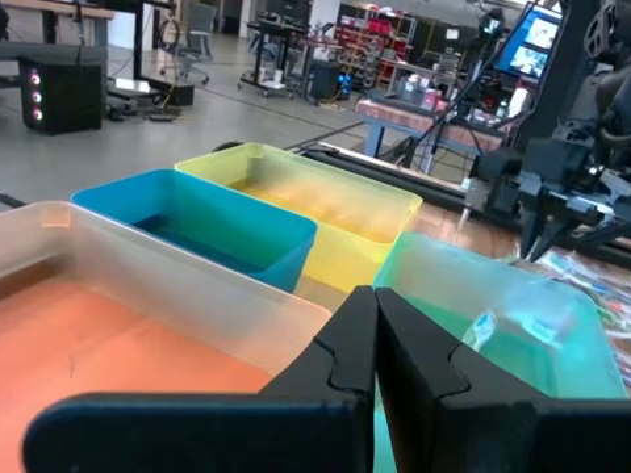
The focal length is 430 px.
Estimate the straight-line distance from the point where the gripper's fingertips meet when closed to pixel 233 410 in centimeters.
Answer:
7.7

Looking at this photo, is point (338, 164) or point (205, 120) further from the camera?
point (205, 120)

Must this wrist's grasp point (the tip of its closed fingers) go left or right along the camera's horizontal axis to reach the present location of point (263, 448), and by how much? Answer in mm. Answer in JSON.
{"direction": "left", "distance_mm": 19}

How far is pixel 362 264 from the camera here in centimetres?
42.6

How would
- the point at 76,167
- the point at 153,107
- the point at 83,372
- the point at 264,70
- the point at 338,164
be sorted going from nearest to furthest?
the point at 83,372, the point at 338,164, the point at 76,167, the point at 153,107, the point at 264,70

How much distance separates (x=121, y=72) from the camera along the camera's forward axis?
478.3cm

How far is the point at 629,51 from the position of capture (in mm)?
409

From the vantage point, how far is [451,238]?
2.137ft

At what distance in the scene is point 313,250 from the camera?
0.443m

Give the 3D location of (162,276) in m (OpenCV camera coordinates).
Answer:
(-0.120, 0.032, 0.340)

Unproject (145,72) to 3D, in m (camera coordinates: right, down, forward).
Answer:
(-1.894, -1.827, 4.832)

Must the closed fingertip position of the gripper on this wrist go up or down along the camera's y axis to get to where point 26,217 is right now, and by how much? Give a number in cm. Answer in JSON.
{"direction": "up", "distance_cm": 3.5}

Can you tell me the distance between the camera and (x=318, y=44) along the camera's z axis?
490.1 cm

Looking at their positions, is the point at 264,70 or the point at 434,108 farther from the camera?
the point at 264,70

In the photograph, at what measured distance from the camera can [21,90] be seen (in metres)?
3.398

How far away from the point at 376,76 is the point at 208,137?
1990 mm

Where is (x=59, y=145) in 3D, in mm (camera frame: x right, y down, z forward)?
(-1941, -695, 3310)

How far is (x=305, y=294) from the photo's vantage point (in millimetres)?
433

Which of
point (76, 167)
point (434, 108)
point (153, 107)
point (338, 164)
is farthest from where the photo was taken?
point (153, 107)

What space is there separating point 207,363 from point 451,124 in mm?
1631

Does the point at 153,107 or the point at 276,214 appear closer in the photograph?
the point at 276,214

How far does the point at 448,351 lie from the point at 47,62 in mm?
4106

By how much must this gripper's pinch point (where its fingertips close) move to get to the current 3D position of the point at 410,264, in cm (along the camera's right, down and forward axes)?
(7.9, 0.8, 30.7)

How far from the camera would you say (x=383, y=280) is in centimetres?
37.2

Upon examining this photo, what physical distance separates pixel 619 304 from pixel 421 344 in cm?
62.4

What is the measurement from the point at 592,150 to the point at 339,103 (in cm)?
495.5

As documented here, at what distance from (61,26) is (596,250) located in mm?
4292
